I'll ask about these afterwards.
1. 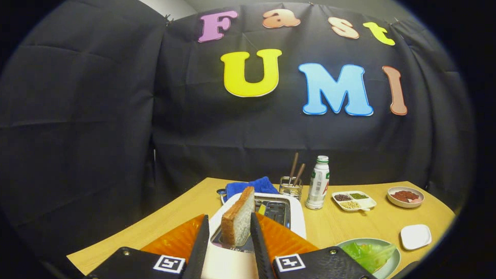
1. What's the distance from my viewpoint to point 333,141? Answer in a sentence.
Measured from the camera, point 333,141 is 69.6 centimeters away.
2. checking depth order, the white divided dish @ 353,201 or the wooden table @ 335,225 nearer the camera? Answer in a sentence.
The nearer to the camera, of the white divided dish @ 353,201 and the wooden table @ 335,225, is the wooden table.
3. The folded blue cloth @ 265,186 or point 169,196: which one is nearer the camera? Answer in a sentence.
Checking the folded blue cloth @ 265,186 against point 169,196, the one with less depth is the folded blue cloth @ 265,186.
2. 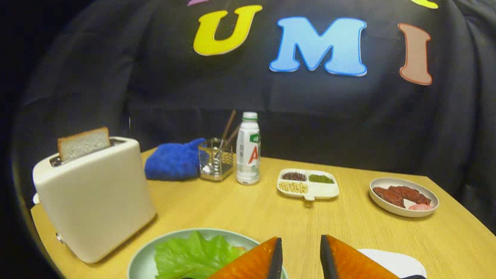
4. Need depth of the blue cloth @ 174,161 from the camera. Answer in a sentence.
The z-distance from the camera to the blue cloth @ 174,161 is 52.8 centimeters.
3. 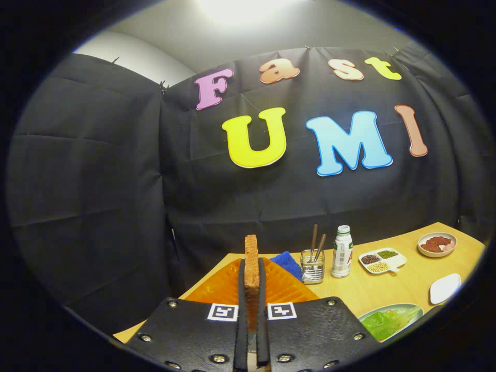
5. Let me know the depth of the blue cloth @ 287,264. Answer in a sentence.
The distance between the lens and the blue cloth @ 287,264 is 47.3 centimeters.
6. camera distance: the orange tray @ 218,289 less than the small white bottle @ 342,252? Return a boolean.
true
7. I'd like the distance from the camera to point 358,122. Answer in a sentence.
Point 358,122 lies at roughly 58.5 centimeters from the camera.
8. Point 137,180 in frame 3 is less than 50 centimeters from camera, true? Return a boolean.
false
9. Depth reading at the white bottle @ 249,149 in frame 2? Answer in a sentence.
The range from the camera to the white bottle @ 249,149 in frame 2 is 49.1 centimeters.
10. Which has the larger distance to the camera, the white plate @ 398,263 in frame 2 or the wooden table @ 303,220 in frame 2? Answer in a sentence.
Looking at the white plate @ 398,263 in frame 2 and the wooden table @ 303,220 in frame 2, the one further back is the wooden table.
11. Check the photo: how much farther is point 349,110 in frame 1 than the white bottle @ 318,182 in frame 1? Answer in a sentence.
The distance from the camera to point 349,110 in frame 1 exceeds that to the white bottle @ 318,182 in frame 1 by 18.5 centimeters.
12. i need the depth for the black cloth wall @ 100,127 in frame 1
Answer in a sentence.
From the lens, the black cloth wall @ 100,127 in frame 1 is about 54.6 centimeters away.
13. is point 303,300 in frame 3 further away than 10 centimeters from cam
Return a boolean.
false
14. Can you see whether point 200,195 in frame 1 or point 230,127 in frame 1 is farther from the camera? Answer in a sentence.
Out of point 200,195 in frame 1 and point 230,127 in frame 1, the one further from the camera is point 230,127 in frame 1.
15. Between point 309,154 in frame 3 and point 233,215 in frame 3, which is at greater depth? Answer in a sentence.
Seen from the camera, of point 309,154 in frame 3 and point 233,215 in frame 3 the further one is point 233,215 in frame 3.
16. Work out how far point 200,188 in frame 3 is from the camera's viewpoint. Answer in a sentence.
Seen from the camera, point 200,188 in frame 3 lies at a depth of 84.7 centimeters.
